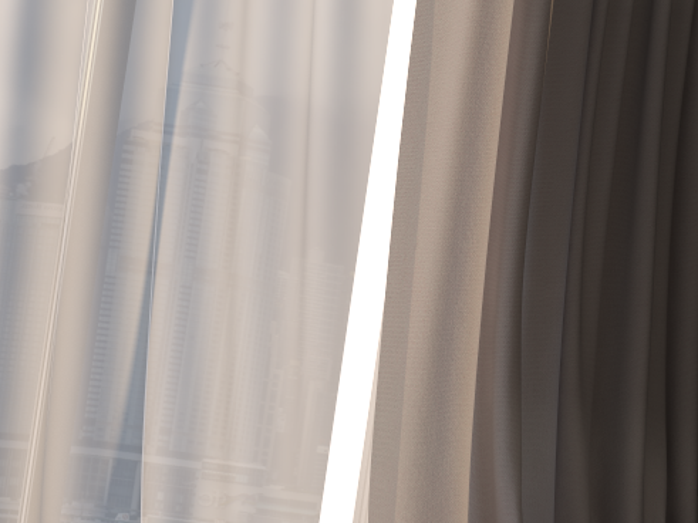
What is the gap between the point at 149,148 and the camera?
2.41 meters

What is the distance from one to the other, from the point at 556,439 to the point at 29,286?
52.7 inches

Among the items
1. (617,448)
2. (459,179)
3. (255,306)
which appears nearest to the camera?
(255,306)

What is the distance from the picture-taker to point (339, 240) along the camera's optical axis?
2.75 meters

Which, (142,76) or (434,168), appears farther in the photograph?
(434,168)

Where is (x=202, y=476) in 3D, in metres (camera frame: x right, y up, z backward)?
(-0.30, -0.44, -2.61)

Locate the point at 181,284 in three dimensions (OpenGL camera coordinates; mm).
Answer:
(-344, -47, -2569)

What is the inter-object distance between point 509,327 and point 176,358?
755mm

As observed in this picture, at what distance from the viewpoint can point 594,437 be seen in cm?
312

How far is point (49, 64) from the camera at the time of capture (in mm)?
2279

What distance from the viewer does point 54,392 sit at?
2.47 m

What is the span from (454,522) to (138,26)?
1.30m

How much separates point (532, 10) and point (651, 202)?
57 cm

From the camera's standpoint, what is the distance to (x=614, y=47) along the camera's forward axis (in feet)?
9.98

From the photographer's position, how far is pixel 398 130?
2.79 metres

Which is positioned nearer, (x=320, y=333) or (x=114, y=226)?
(x=114, y=226)

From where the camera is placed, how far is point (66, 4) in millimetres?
2272

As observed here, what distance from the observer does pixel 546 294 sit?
116 inches

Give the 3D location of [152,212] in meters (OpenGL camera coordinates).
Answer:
(-0.38, 0.10, -2.44)

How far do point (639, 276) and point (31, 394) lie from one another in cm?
148

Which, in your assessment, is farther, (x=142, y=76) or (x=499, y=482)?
(x=499, y=482)

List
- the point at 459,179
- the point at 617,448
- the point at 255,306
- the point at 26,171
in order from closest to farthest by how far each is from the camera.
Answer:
the point at 26,171 → the point at 255,306 → the point at 459,179 → the point at 617,448

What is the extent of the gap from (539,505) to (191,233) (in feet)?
3.48
